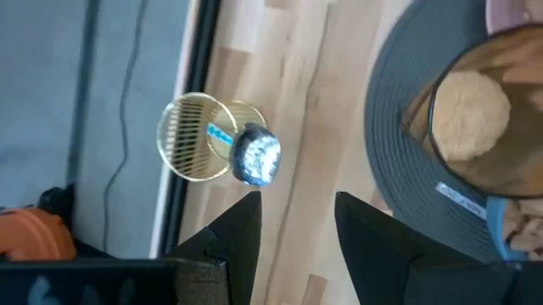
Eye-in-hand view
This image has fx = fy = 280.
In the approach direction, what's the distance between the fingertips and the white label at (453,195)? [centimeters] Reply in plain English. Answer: I'd say 16.4 centimeters.
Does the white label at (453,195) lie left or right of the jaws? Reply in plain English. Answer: Right.
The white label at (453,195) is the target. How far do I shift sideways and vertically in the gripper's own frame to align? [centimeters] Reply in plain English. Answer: It's 18.1 centimeters to the right and 8.4 centimeters down in the gripper's frame.
